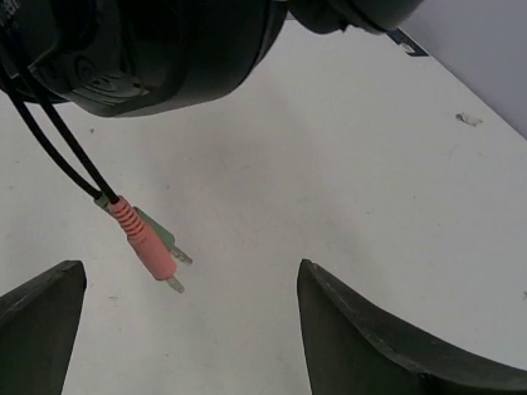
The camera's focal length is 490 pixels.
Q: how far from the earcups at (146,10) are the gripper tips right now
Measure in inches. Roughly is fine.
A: The fingertips are 3 inches from the earcups at (146,10).
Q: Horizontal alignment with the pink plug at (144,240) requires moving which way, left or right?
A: Left, judging by the image.
